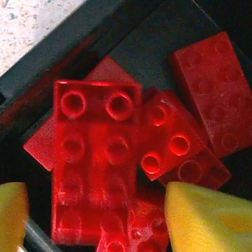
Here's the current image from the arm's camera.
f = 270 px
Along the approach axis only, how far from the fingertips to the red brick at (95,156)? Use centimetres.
roughly 1.3 cm
